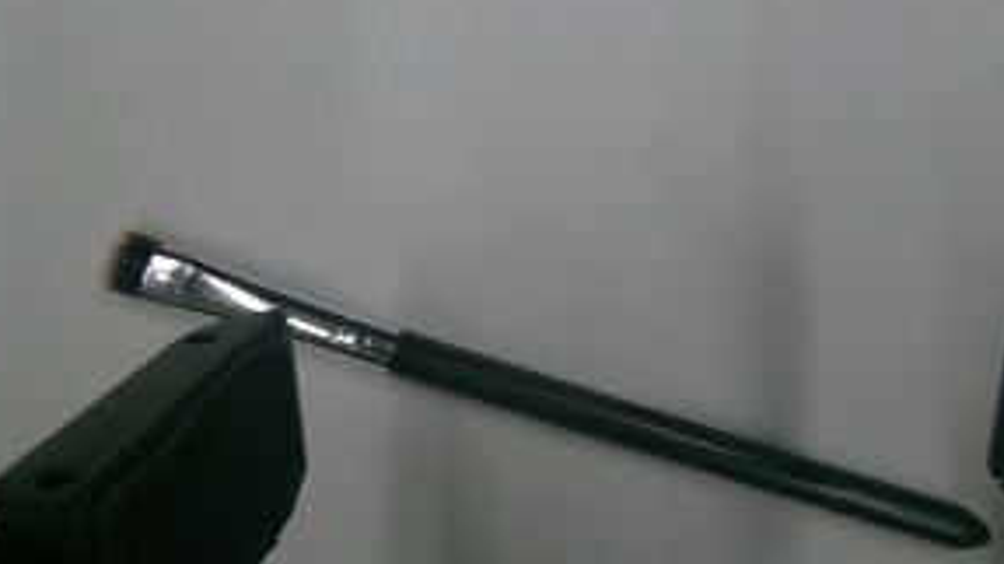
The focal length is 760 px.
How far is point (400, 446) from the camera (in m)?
0.128
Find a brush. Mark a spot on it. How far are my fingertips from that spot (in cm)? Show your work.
Where the fingertips would meet: pixel (639, 331), depth ~ 11.2 cm
Brush: pixel (540, 383), depth ~ 12.7 cm
Ahead = object depth - fingertip depth = 12.7 - 11.2 = 1.5 cm
Right of the fingertips ~ -1.5 cm
Down from the fingertips ~ 1.0 cm
Straight-line distance = sqrt(ahead**2 + right**2 + down**2) = sqrt(1.5**2 + (-1.5)**2 + 1.0**2) = 2.3 cm
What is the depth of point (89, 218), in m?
0.126
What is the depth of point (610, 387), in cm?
13.0
